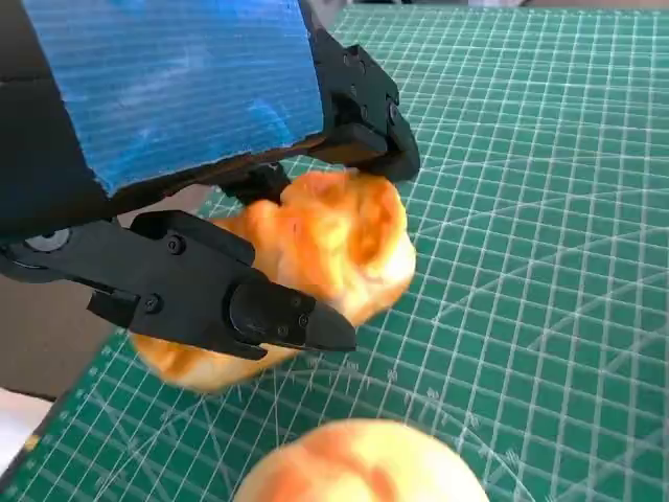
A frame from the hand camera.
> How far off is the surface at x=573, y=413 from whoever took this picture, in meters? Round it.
Approximately 0.14 m.
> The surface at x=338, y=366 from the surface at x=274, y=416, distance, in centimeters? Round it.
Approximately 3 cm.
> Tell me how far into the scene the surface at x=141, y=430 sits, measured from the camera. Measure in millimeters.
Approximately 157 mm.
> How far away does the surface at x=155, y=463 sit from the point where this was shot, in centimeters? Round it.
Approximately 15 cm.
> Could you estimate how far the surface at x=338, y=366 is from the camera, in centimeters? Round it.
Approximately 16 cm.
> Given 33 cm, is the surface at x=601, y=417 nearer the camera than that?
Yep.
